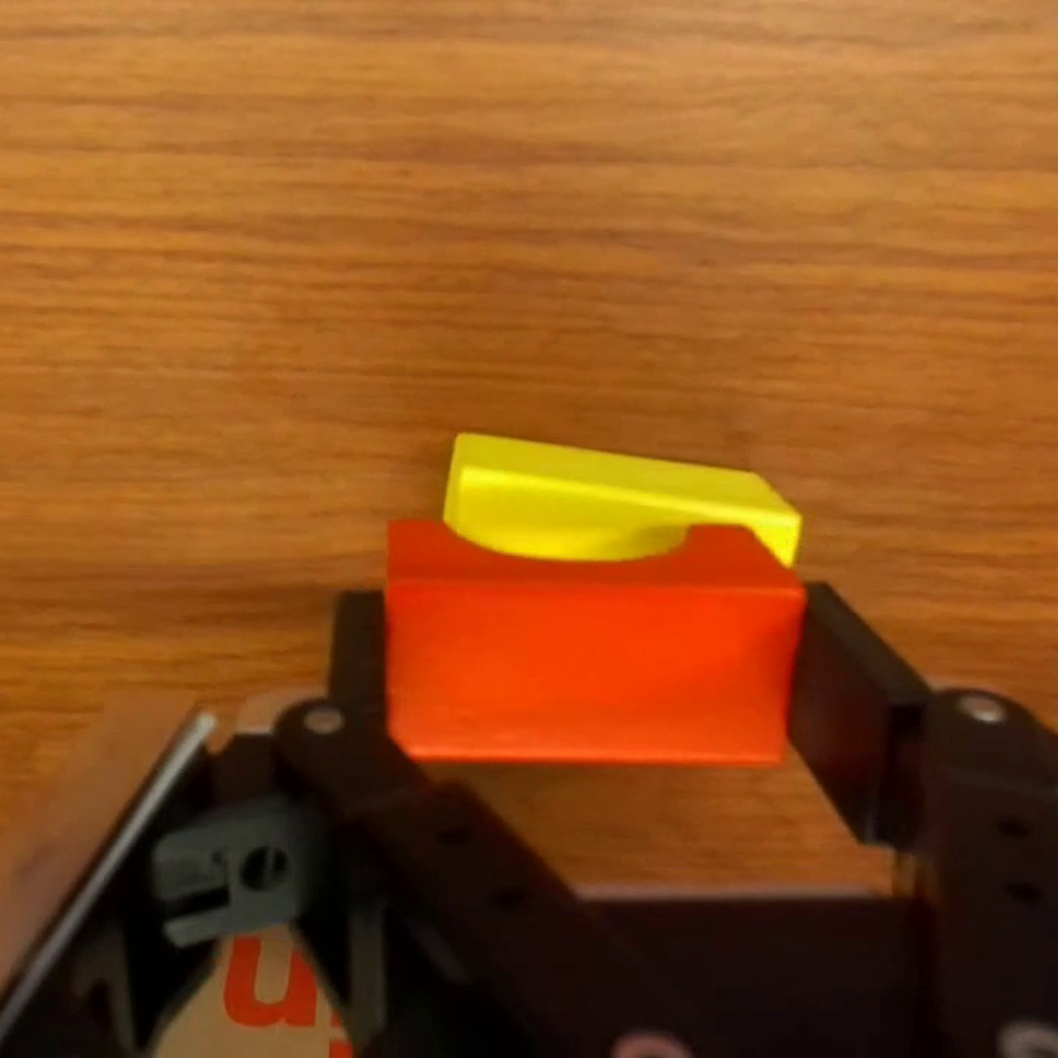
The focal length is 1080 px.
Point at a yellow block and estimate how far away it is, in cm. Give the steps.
Position in the image: (550, 501)
Edges: (448, 488), (798, 535)
Size in the image = √((798 - 448)² + (535 - 488)²) = 353 px
True size ≈ 6.5 cm
Depth = focal length × true size / size in the image = 1080 × 6.5 / 353 = 19.9 cm
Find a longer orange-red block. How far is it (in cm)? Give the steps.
Position in the image: (557, 659)
Edges: (591, 760), (594, 562)
Size in the image = √((594 - 591)² + (760 - 562)²) = 198 px
True size ≈ 3.0 cm
Depth = focal length × true size / size in the image = 1080 × 3.0 / 198 = 16.4 cm
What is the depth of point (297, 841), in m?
0.116
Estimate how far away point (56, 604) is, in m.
0.235
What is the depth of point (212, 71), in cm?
20.1
